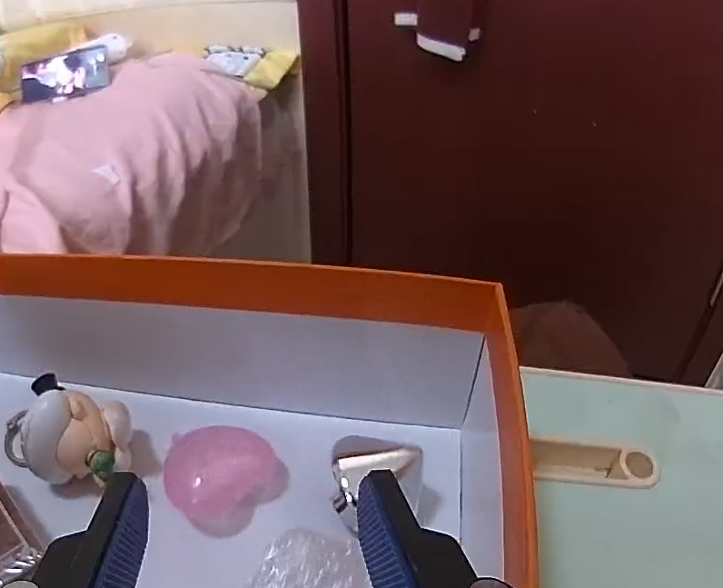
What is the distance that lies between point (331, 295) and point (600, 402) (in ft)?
0.439

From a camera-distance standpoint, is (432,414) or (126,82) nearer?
(432,414)

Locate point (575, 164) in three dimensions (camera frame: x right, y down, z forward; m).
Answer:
(0.330, -0.197, 0.798)

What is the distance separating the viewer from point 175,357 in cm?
19.5

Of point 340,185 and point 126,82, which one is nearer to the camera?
point 126,82

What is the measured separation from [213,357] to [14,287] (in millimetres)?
85

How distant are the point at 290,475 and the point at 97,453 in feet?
0.216

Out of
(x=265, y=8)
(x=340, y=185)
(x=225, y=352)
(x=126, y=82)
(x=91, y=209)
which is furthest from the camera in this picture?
(x=340, y=185)

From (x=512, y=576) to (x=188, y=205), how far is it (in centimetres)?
56.7

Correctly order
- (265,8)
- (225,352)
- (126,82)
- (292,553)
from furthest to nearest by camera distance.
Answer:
(265,8) → (126,82) → (225,352) → (292,553)

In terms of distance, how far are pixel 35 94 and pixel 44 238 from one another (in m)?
0.483

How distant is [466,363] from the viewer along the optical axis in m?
0.184

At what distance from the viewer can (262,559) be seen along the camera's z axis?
0.157m

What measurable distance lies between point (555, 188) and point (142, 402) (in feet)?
2.511

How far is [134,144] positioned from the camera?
1.827 ft

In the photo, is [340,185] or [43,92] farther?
[340,185]

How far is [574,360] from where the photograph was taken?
66.7cm

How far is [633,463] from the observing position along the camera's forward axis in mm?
199

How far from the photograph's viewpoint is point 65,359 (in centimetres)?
20.2

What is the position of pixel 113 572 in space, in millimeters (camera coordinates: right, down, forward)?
(-40, 46, 78)

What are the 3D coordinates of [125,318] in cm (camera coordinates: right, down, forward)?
(-8.4, 0.8, 18.9)

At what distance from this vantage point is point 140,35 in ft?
2.771

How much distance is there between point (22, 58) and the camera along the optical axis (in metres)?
0.736
